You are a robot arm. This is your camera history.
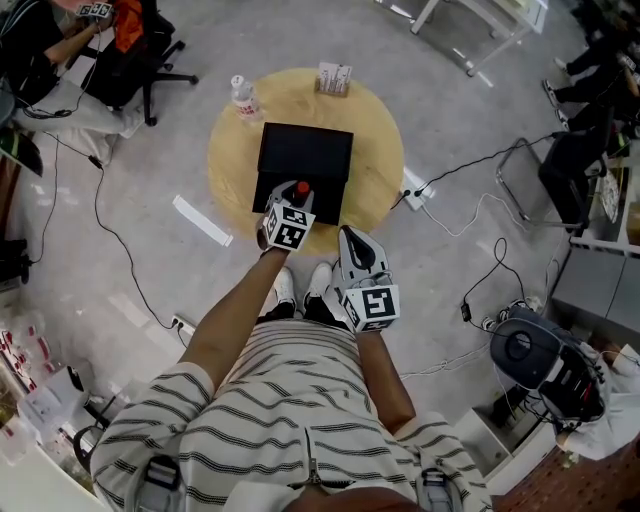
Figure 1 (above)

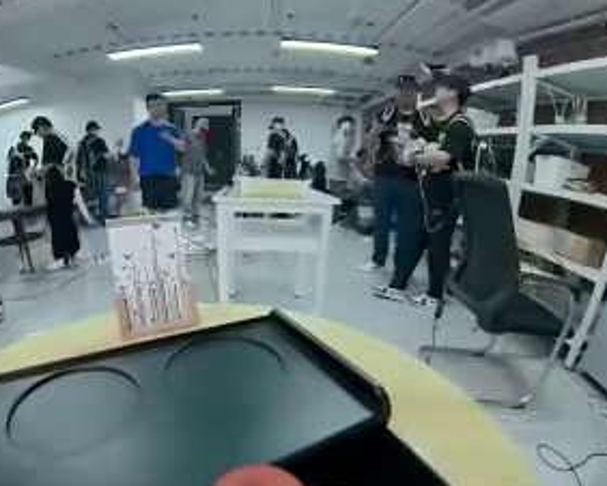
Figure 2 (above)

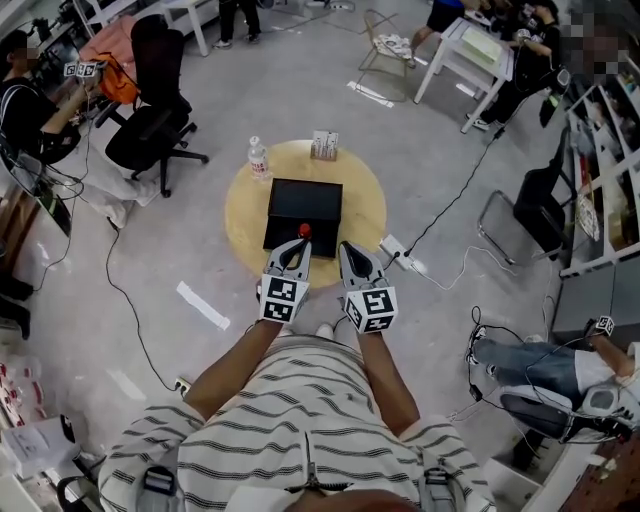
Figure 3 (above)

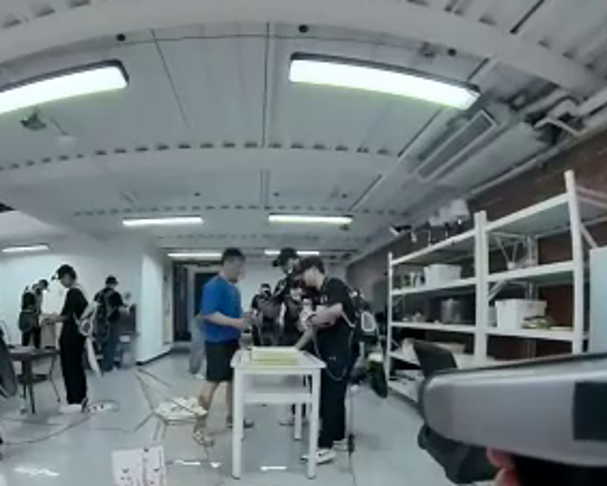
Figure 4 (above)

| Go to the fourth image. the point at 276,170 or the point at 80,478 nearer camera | The point at 80,478 |
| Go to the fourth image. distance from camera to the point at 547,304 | 2.61m |
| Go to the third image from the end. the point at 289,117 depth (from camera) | 5.85m |
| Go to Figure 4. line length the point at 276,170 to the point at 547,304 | 3.25m |
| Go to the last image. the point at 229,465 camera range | 1.88m |
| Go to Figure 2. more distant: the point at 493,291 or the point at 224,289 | The point at 224,289 |
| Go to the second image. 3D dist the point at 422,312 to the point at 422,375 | 2.22m |
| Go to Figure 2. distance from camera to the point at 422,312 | 2.38m |
